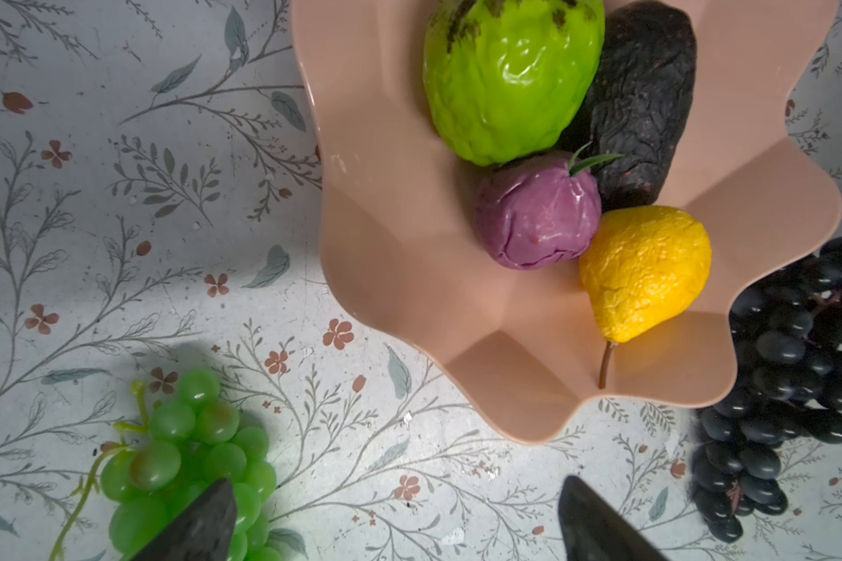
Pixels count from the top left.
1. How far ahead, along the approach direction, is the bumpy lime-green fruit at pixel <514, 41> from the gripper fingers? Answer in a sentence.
The approach-axis offset between the TCP and the bumpy lime-green fruit at pixel <514, 41> is 9.0 centimeters.
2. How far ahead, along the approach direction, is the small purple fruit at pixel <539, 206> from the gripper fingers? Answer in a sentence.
The approach-axis offset between the TCP and the small purple fruit at pixel <539, 206> is 9.3 centimeters.
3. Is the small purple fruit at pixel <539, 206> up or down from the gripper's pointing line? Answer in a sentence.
To aim directly at the small purple fruit at pixel <539, 206>, the end effector must shift, in its own frame, up.
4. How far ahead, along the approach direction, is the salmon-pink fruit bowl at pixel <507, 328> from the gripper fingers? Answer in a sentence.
The approach-axis offset between the TCP and the salmon-pink fruit bowl is 9.9 centimeters.
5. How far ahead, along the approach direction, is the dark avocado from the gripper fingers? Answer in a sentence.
The approach-axis offset between the TCP and the dark avocado is 11.6 centimeters.
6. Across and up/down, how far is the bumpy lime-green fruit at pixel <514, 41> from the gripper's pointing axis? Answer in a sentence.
The sideways and vertical offset from the gripper's axis to the bumpy lime-green fruit at pixel <514, 41> is 4.3 centimeters right and 10.5 centimeters up.
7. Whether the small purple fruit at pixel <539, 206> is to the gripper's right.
Yes.
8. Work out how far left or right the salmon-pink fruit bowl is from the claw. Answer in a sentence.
To line the gripper up with the salmon-pink fruit bowl, it needs to move 6.0 centimeters right.
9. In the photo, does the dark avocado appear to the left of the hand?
No.
